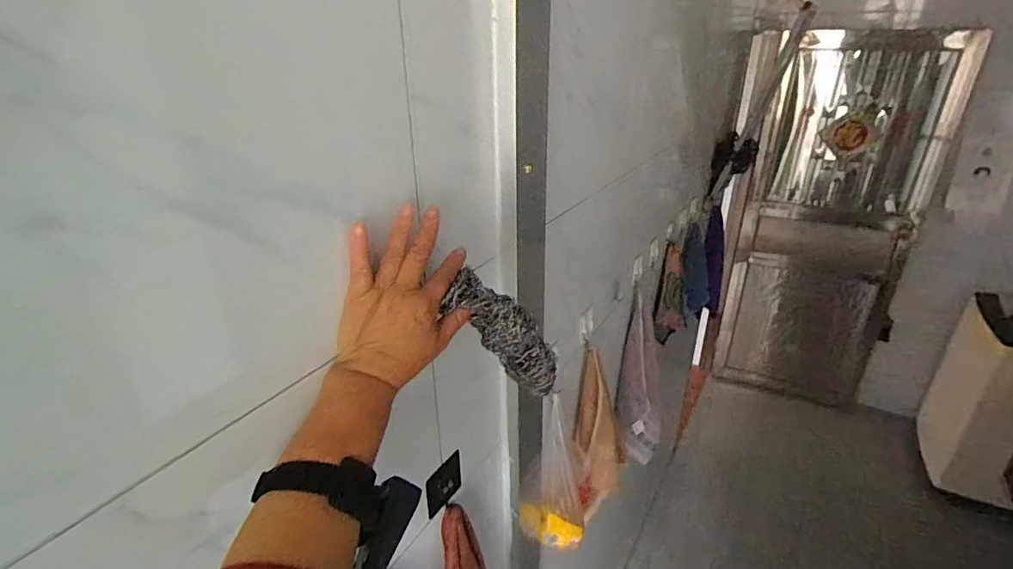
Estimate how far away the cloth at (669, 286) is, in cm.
146.2
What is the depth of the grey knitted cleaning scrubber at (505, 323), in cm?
47.9
